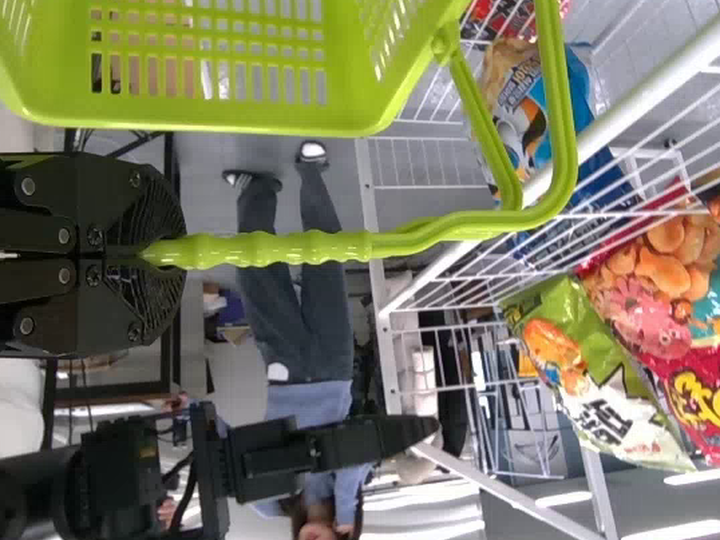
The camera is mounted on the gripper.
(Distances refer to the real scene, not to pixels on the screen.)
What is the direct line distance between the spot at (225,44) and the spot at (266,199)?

A string stretched from the spot at (225,44) to the spot at (266,199) would measure 188.6 centimetres.

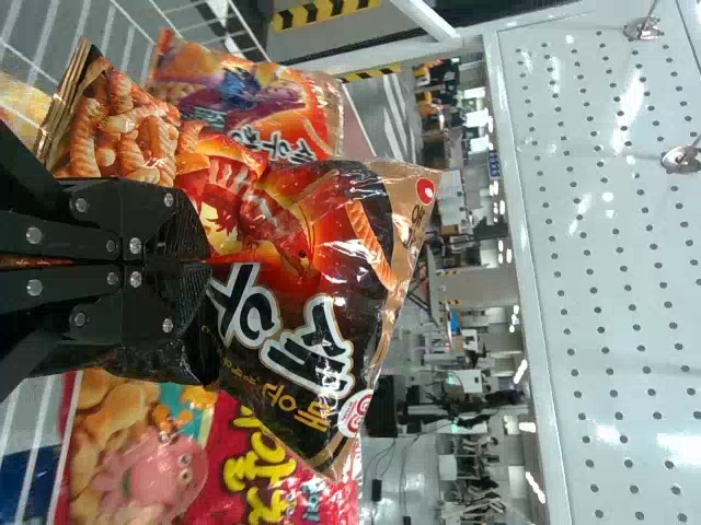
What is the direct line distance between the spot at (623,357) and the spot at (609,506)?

A string stretched from the spot at (623,357) to the spot at (609,506) would measure 10.6 centimetres.

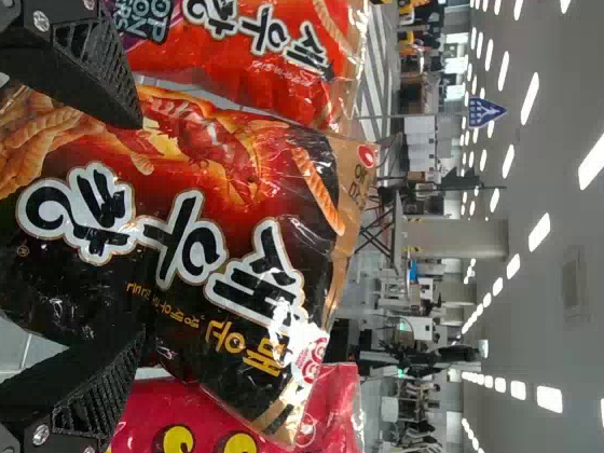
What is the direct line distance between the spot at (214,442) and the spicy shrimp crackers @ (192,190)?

A string stretched from the spot at (214,442) to the spicy shrimp crackers @ (192,190) would measure 11.7 centimetres.

